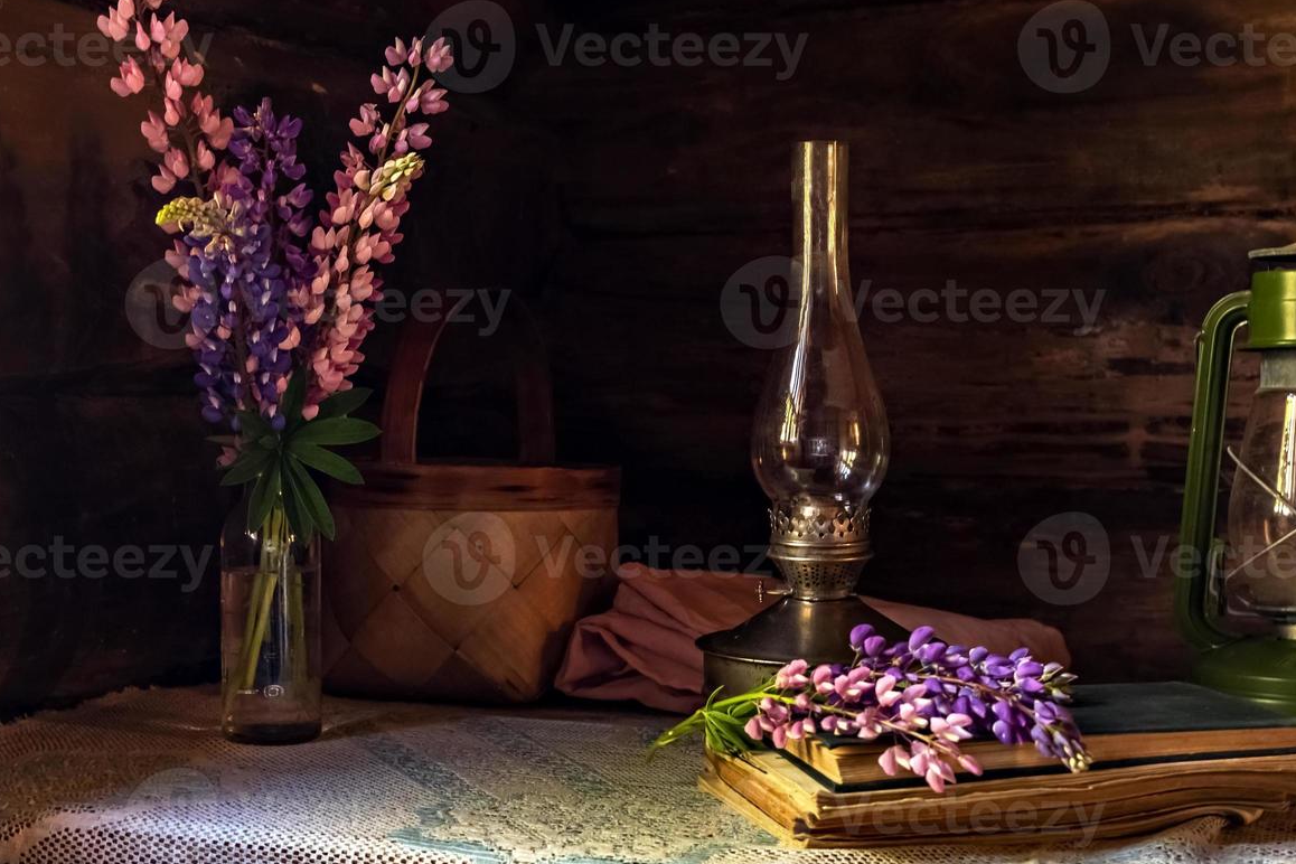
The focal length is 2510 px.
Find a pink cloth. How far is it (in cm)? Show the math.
Pixel: (716, 603)
Endpoints: (573, 642), (1052, 628)
Apparent size = √((1052 − 573)² + (642 − 628)²) = 479 px
Actual size ≈ 32.3 cm
Depth = focal length × actual size / apparent size = 2510 × 32.3 / 479 = 169.3 cm
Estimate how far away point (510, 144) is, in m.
2.07
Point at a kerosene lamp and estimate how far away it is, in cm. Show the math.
Pixel: (810, 452)
Endpoints: (790, 659), (841, 146)
Apparent size = √((841 − 790)² + (659 − 146)²) = 516 px
Actual size ≈ 31.3 cm
Depth = focal length × actual size / apparent size = 2510 × 31.3 / 516 = 152.3 cm
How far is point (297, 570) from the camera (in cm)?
154.4
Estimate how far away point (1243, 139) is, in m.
1.86
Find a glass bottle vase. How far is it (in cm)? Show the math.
Pixel: (269, 634)
Endpoints: (272, 513), (274, 743)
Apparent size = √((274 − 272)² + (743 − 513)²) = 230 px
Actual size ≈ 14.1 cm
Depth = focal length × actual size / apparent size = 2510 × 14.1 / 230 = 153.9 cm
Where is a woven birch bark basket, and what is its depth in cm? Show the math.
Pixel: (465, 550)
Endpoints: (422, 697), (527, 316)
Apparent size = √((527 − 422)² + (697 − 316)²) = 395 px
Actual size ≈ 26.3 cm
Depth = focal length × actual size / apparent size = 2510 × 26.3 / 395 = 167.1 cm
